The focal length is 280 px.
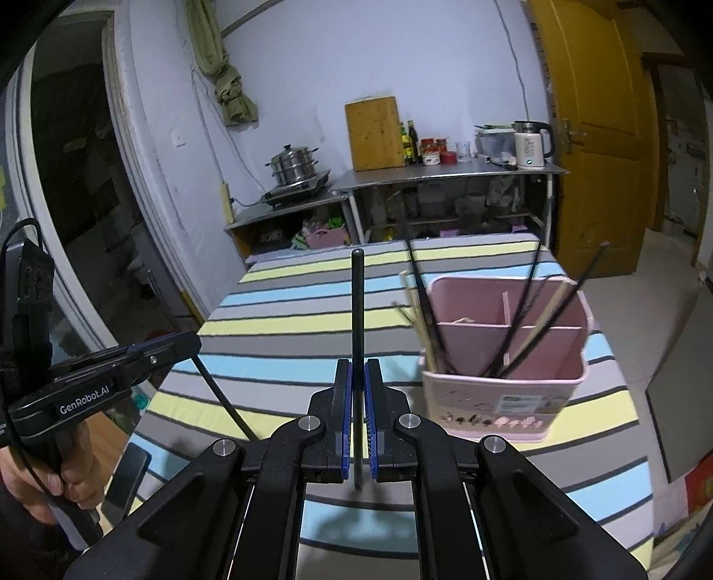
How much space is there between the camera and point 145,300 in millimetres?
2598

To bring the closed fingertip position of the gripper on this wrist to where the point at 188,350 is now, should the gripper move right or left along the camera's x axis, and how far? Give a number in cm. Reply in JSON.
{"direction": "left", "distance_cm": 11.3}

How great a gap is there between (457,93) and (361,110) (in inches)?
22.50

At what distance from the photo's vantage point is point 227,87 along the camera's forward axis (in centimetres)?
113.2

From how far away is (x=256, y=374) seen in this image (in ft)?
1.311

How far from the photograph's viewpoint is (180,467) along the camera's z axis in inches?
10.68

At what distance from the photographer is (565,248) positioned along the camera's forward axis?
3.934 feet

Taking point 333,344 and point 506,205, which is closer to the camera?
point 333,344

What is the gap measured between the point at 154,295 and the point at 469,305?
326.3 centimetres

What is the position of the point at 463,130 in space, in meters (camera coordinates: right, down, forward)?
(0.629, -0.974, 1.267)

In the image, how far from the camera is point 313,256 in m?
0.701

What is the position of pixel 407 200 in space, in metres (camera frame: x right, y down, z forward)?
(0.304, -0.567, 1.493)

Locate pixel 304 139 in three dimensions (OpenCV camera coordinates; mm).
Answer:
(-308, -991, 1474)

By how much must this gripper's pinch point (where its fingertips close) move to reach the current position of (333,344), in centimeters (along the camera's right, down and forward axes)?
(-3.2, 3.2, 28.8)

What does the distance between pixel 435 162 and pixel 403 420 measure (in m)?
1.508

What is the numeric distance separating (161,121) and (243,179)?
2.319ft

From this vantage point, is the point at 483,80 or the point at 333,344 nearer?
the point at 333,344

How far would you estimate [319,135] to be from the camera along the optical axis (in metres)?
1.449

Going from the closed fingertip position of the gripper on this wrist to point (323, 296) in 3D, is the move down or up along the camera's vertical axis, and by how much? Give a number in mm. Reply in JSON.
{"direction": "up", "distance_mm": 42}

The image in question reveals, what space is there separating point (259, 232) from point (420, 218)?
0.962 metres

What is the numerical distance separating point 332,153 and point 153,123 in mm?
1061

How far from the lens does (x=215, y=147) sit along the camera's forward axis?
125.7cm

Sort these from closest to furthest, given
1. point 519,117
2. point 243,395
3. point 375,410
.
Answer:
point 375,410, point 243,395, point 519,117

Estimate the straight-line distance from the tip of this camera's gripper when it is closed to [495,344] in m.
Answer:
0.148

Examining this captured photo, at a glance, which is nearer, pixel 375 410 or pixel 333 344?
pixel 375 410

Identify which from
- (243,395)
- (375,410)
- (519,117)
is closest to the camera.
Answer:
(375,410)

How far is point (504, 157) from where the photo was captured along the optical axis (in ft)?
3.650
